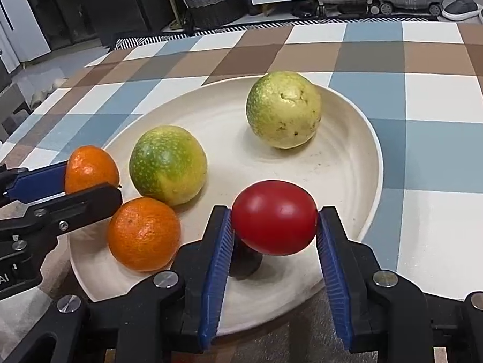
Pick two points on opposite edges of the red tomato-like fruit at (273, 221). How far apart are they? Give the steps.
Actual size ~ 2.7 cm
Edge pixels: (271, 254), (277, 181)
Apparent size = sqrt((277 - 271)**2 + (254 - 181)**2) = 73 px
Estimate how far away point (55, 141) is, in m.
0.320
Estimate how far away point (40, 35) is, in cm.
231.2
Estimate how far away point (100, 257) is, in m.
0.172
